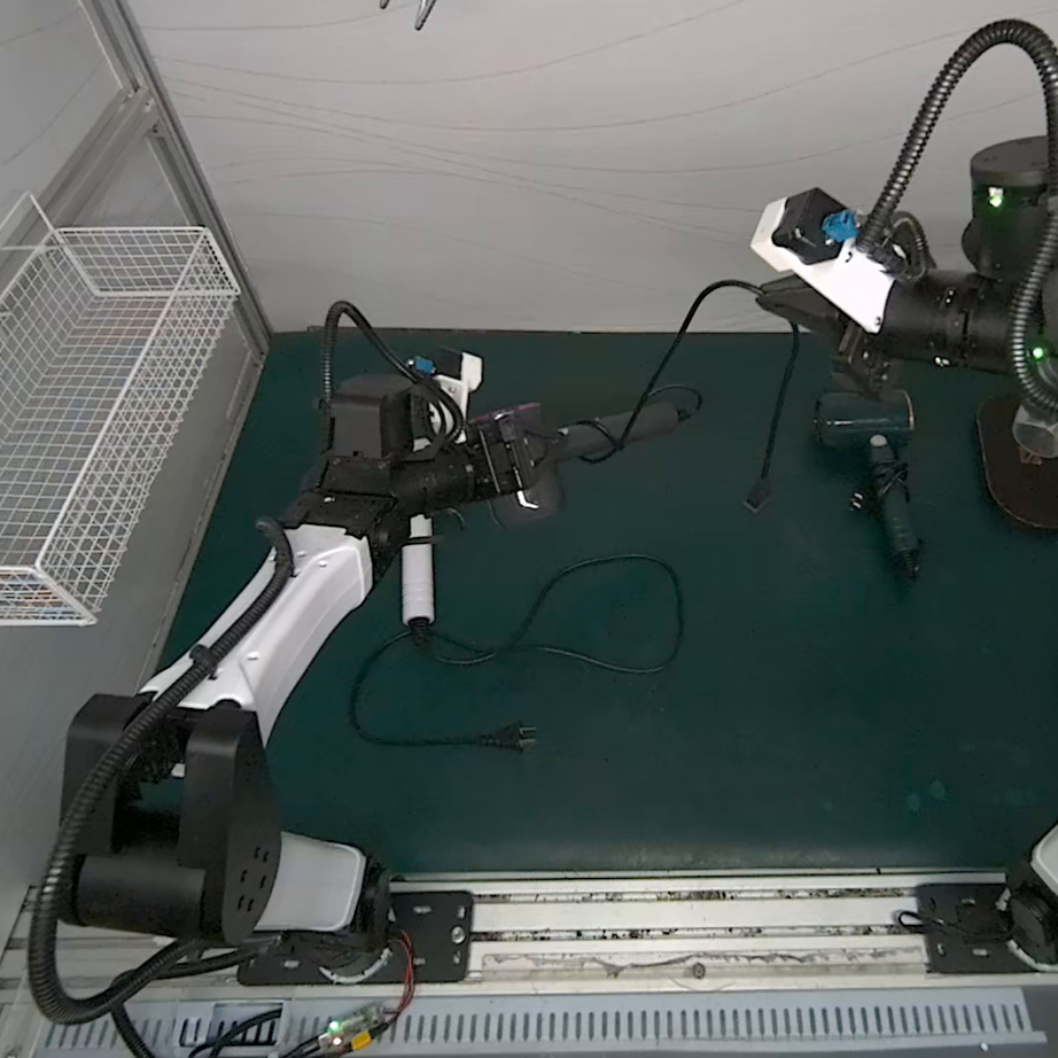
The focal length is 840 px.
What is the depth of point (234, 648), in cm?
48.8
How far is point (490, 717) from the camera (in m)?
0.889
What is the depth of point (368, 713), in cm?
89.2
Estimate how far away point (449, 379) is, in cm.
77.7
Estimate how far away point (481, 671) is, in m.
0.913
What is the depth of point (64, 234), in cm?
77.8
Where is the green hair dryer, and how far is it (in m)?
(909, 534), 0.991 m
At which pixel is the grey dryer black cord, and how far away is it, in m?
(913, 671), 0.917 m
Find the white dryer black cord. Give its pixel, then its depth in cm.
(523, 753), 85.6 cm
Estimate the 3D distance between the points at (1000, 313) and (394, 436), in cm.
45.8
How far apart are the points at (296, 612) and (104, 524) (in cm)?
20.4
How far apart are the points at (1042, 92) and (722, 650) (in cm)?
70.1
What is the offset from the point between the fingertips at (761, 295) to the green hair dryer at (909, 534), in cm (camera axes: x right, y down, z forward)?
23.7, 22.4, 40.6
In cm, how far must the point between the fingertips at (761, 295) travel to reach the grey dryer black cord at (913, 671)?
53.9
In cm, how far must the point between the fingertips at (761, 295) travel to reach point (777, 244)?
12.1
